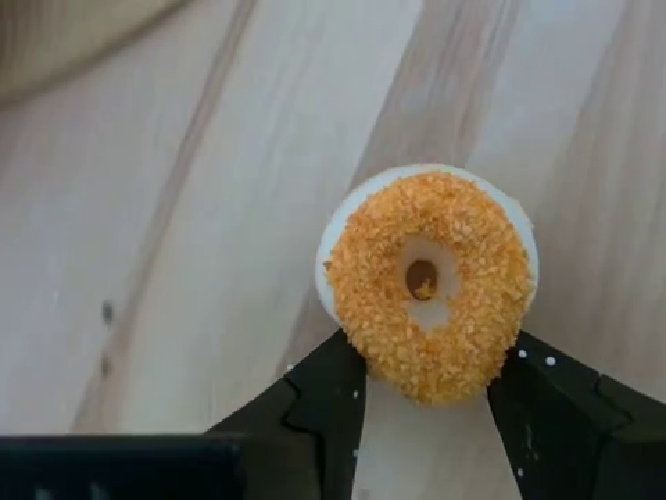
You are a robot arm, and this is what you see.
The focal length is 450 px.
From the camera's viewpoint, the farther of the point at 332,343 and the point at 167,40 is the point at 167,40.
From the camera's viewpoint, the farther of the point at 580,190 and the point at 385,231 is the point at 580,190.
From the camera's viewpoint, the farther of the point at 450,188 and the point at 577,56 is the point at 577,56.
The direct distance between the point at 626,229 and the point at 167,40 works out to 13.0 centimeters.
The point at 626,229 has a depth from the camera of 10.4 centimeters.
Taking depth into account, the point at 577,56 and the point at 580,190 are 3.4 centimeters apart.
